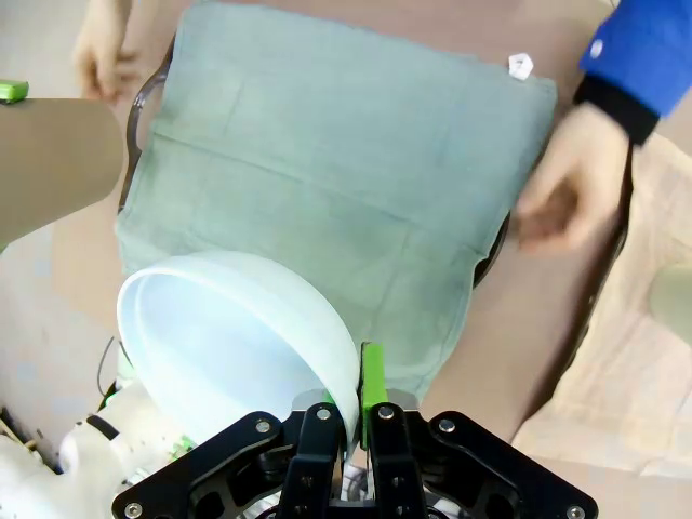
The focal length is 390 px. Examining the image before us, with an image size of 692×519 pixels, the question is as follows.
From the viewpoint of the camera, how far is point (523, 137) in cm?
32.4

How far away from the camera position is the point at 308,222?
1.276 feet

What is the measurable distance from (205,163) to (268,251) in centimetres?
12.3

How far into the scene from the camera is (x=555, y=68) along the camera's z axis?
31.7 cm

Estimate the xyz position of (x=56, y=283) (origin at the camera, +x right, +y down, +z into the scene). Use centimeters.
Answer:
(-46.5, 2.6, 49.7)

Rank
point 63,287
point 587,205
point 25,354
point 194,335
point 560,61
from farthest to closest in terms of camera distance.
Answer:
1. point 25,354
2. point 63,287
3. point 560,61
4. point 587,205
5. point 194,335

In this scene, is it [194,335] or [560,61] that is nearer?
[194,335]

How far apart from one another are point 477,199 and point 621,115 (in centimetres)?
15.6

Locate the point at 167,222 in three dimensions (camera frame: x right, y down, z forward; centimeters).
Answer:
(-21.5, -5.3, 42.2)

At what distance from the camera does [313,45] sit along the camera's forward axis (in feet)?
1.17

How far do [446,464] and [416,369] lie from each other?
288 mm

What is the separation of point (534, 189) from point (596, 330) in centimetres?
16.3

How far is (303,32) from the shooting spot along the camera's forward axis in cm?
35.5

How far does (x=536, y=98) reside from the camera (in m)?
0.32

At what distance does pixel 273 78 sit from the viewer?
0.37 m

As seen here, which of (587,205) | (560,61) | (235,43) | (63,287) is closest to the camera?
(587,205)

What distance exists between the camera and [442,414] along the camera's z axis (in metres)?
0.11

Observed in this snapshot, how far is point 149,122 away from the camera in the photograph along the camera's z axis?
0.41 m

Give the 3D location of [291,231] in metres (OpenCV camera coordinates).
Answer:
(-0.061, -0.036, 0.395)

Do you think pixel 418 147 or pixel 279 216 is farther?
pixel 279 216

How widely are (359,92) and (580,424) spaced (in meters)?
0.41

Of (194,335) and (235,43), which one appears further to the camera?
(235,43)

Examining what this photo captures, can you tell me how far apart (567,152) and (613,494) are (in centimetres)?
43.6
